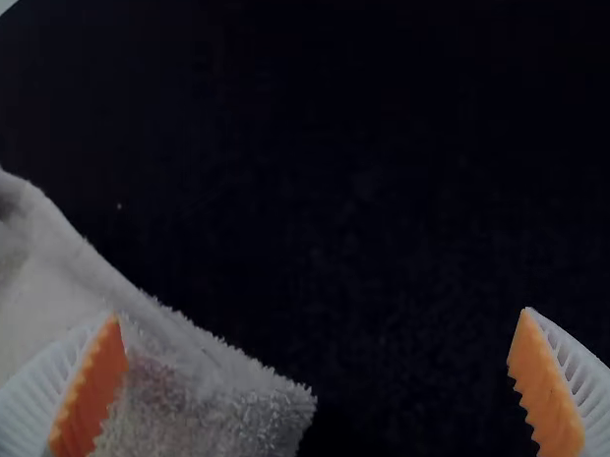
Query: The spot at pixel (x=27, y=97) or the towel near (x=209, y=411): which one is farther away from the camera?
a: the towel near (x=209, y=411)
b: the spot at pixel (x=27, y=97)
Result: b
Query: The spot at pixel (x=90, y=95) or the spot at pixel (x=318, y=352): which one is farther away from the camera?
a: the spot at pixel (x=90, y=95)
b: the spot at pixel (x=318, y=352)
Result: a
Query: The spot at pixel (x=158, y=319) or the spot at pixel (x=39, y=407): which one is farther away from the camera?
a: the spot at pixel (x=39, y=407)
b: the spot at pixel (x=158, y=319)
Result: b
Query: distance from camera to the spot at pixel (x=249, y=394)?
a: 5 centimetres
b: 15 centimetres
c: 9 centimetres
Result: b
